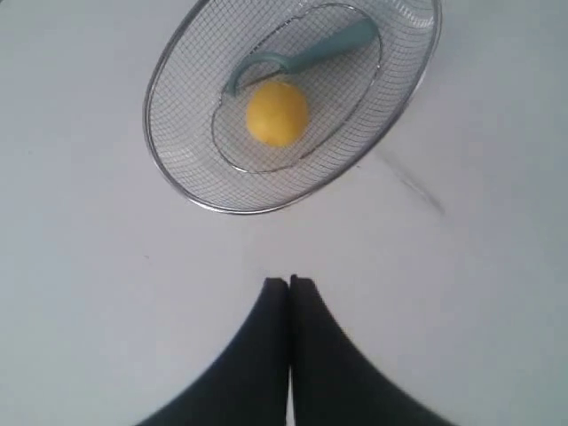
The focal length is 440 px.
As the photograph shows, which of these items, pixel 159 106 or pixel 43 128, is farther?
pixel 43 128

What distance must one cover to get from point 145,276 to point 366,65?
309 mm

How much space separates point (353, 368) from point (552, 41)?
1.577ft

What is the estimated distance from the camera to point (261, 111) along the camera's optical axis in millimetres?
403

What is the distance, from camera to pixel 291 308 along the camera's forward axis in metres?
0.099

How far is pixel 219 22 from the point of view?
16.65 inches

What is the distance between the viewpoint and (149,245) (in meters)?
0.451

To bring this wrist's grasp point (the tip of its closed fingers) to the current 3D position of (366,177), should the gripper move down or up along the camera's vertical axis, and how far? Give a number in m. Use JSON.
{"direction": "up", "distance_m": 0.048}

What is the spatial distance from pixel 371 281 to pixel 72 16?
44.0 centimetres

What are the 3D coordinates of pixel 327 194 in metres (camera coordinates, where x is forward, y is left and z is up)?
(0.441, -0.044, -0.001)

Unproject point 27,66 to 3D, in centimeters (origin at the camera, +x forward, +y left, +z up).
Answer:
(50.0, 28.8, 14.4)

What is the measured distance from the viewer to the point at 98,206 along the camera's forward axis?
0.463 meters

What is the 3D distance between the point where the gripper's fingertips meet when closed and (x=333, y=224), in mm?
320

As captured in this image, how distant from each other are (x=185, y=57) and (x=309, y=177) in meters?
0.163

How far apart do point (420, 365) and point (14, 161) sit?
1.533 ft

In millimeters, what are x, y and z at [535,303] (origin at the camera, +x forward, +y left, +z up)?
(404, -231, -100)

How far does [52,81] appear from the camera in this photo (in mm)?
493

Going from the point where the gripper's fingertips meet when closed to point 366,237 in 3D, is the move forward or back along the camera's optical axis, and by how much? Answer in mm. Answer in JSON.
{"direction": "forward", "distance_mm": 310}

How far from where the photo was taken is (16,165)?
48.1cm

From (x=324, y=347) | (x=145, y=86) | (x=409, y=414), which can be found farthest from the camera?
(x=145, y=86)

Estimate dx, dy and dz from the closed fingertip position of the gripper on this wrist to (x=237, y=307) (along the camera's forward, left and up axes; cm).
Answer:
(31.2, 4.7, -8.1)

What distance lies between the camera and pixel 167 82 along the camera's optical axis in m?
0.407

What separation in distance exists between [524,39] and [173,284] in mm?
429

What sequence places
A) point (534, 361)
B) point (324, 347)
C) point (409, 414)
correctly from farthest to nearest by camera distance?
point (534, 361) → point (324, 347) → point (409, 414)

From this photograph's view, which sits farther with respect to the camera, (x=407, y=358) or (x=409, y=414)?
(x=407, y=358)

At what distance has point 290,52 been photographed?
0.448 meters

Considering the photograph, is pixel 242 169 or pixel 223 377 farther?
pixel 242 169
